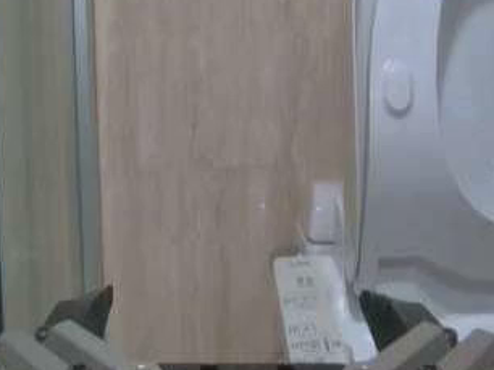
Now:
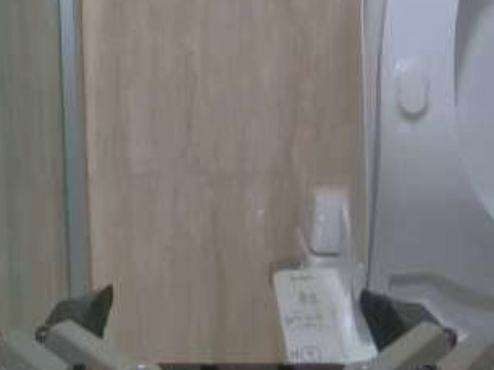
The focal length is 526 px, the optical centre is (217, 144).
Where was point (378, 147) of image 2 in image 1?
[367, 142]
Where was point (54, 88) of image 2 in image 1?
[68, 88]
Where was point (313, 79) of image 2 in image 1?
[312, 80]
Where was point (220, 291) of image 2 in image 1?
[223, 280]
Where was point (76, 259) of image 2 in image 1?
[89, 248]
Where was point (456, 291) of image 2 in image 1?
[439, 273]
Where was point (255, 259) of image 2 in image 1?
[257, 249]
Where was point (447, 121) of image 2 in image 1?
[431, 118]
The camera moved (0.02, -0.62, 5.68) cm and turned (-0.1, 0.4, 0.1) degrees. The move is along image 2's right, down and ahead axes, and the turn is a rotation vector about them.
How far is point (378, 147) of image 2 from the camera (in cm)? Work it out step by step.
Match in image 1: (367, 142)
Lens distortion: small
Corrected for the turn = (367, 142) rotated by (0.1, -0.4, -0.1) degrees = (363, 141)
Disparity in x = 363 − 378 = -15 px
Pixels from centre = 363 − 217 = 146 px
Depth = (focal length × move right − pixels from centre × move ahead) / disparity = (526 × 0.02 − 146 × 5.68) / (-15) = (10.52 − 829.28) / (-15) = -818.76 / (-15) = 54.6 cm
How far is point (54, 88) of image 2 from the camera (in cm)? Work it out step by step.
Match in image 1: (68, 88)
Lens distortion: small, but non-square pixels can throw off triangulation
Depth by eye ≈ 85.1 cm
